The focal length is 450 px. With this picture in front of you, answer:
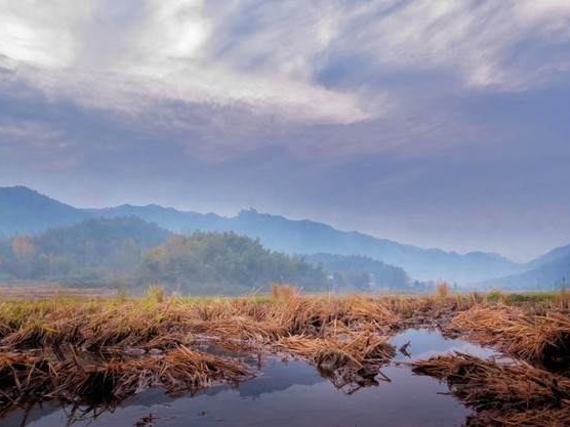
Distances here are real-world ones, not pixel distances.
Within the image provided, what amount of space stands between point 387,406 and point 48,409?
3.46m

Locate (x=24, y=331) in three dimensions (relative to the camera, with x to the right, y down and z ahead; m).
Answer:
(-4.81, 2.18, 8.01)

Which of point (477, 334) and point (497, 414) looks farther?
point (477, 334)

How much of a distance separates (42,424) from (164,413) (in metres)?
1.10

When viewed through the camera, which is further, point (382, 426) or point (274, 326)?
point (274, 326)

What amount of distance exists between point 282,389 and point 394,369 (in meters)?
1.91

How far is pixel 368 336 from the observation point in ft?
22.9

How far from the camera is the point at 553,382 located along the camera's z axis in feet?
15.3

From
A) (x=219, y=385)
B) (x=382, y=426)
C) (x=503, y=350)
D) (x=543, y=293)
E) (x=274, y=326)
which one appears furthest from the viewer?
(x=543, y=293)

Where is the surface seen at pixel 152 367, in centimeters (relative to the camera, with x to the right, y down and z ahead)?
(-167, 194, 556)

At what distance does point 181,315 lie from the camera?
10.7 metres

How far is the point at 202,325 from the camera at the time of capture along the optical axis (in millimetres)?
10213

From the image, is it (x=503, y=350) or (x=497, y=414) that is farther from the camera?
(x=503, y=350)

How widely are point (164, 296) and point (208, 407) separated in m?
11.7

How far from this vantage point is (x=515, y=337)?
322 inches

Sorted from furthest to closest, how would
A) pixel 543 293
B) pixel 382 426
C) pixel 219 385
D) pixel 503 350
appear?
1. pixel 543 293
2. pixel 503 350
3. pixel 219 385
4. pixel 382 426

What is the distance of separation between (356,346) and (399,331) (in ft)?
14.1

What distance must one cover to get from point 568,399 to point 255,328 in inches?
241

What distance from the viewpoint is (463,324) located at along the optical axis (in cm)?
1125

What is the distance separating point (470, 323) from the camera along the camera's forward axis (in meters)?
11.0

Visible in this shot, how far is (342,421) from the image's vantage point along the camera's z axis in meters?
4.20

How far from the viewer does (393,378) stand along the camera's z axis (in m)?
5.87

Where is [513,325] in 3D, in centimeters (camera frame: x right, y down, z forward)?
(446, 220, 906)
